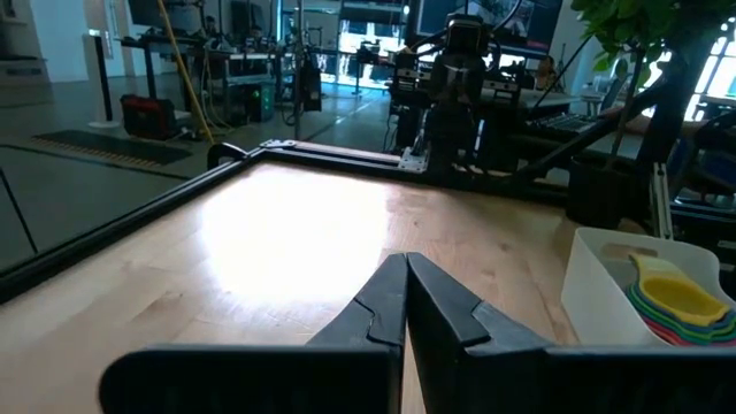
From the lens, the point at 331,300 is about 0.37m away.
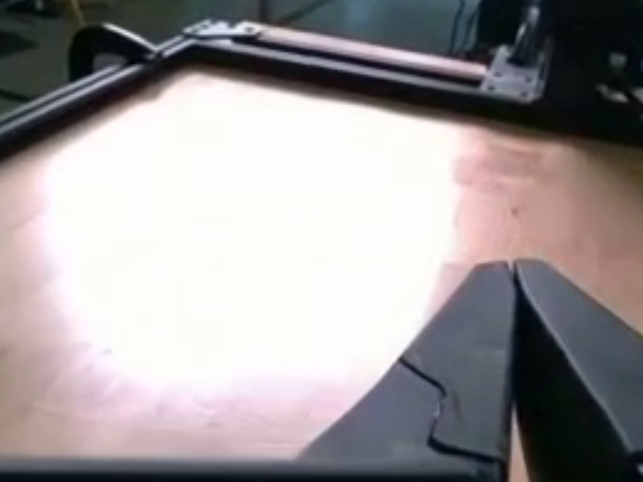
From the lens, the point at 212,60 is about 0.79m away.
